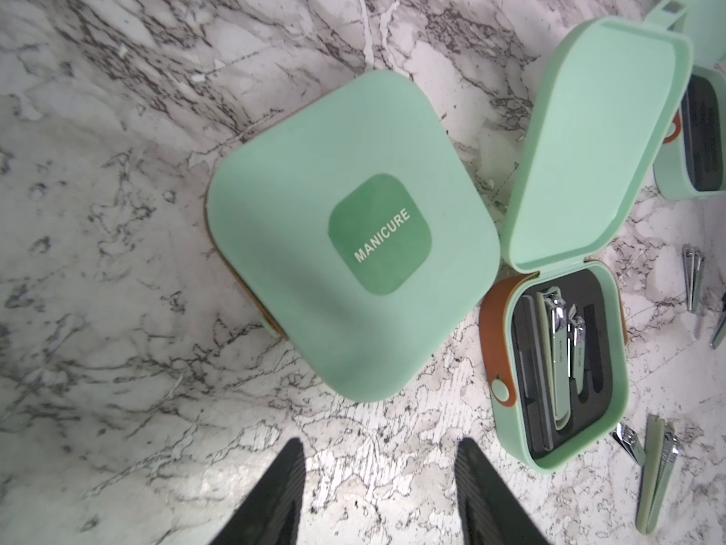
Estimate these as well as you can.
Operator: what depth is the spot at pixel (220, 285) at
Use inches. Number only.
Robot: 5.0
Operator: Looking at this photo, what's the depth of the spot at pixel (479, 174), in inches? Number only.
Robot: 7.1
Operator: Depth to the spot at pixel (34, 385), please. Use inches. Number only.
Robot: 4.1
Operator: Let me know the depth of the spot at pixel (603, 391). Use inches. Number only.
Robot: 7.9
